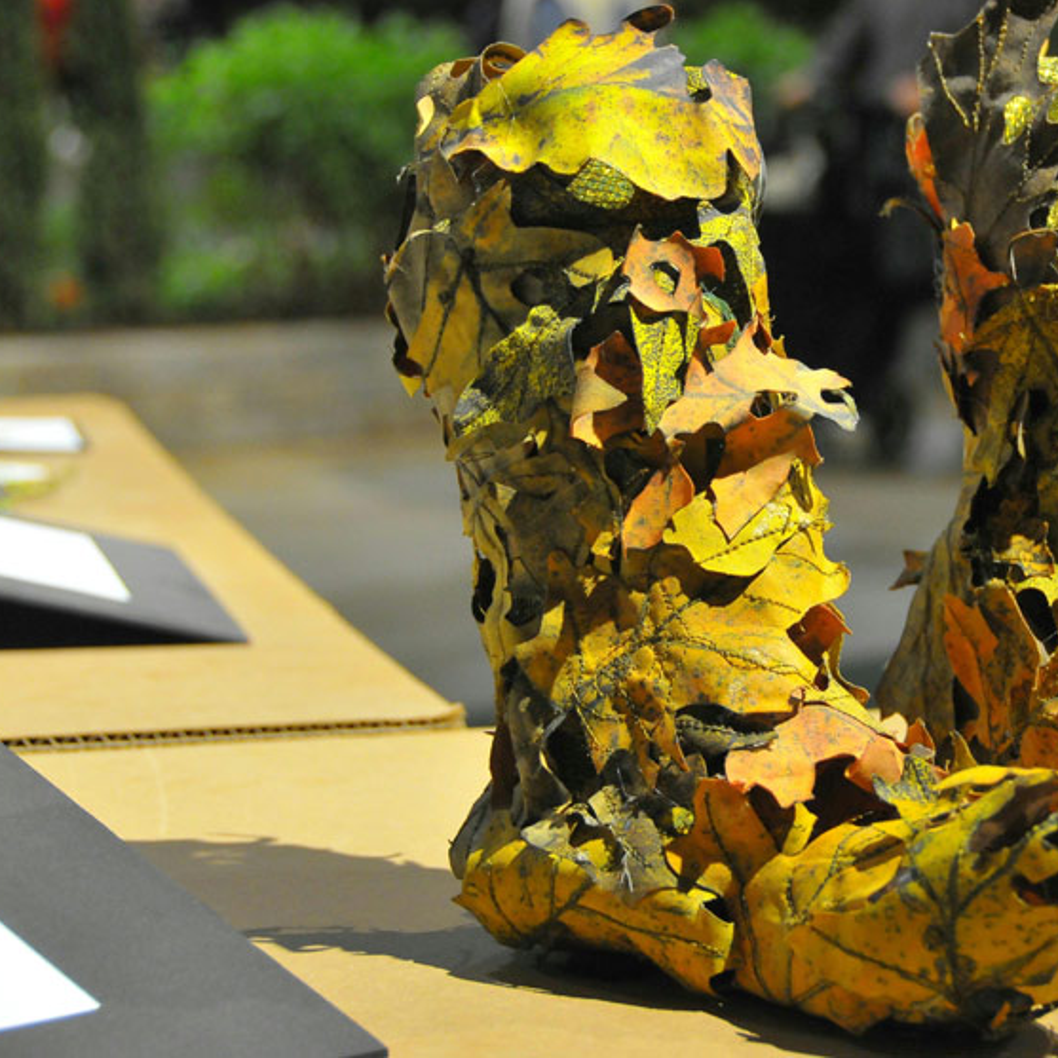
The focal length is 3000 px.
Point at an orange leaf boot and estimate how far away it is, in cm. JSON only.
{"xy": [705, 587], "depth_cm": 97.2}
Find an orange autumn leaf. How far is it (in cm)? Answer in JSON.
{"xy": [753, 382], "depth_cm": 96.6}
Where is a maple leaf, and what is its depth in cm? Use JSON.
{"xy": [610, 113], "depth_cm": 97.3}
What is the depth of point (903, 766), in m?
0.946
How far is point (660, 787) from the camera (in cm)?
95.8
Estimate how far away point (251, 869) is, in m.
1.144
